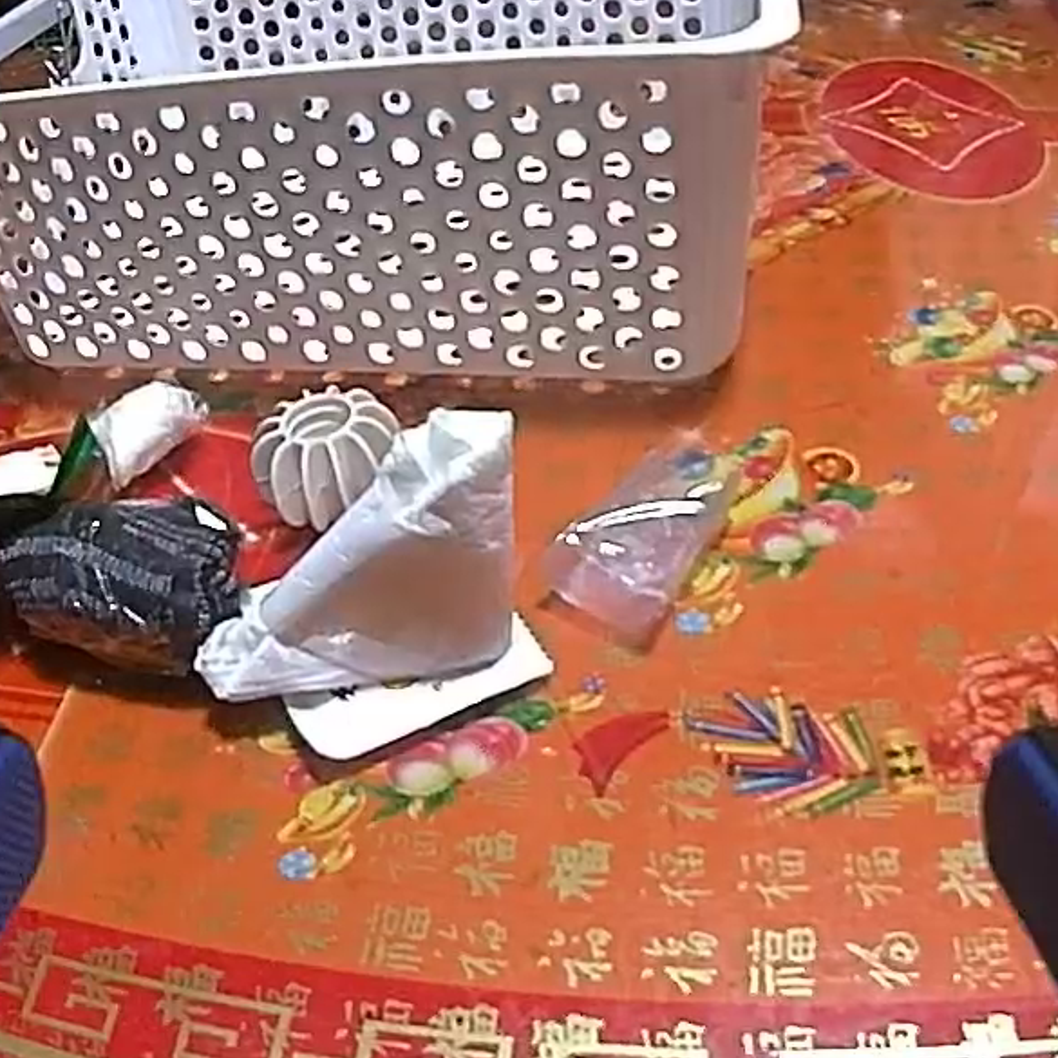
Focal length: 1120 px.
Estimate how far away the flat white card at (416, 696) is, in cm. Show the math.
Real size ≈ 6.4 cm
Edge pixels: (299, 739), (545, 650)
Size in pixels = √((545 - 299)² + (739 - 650)²) = 262 px
Distance from the camera = focal length · real size / size in pixels = 1120 · 6.4 / 262 = 27.4 cm
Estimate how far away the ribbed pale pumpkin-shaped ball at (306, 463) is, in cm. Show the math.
Real size ≈ 4.3 cm
Edge pixels: (267, 503), (374, 397)
Size in pixels = √((374 - 267)² + (503 - 397)²) = 151 px
Distance from the camera = focal length · real size / size in pixels = 1120 · 4.3 / 151 = 31.9 cm
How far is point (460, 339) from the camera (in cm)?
34.6
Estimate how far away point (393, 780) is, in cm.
25.4
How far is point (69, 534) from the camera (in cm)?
27.1
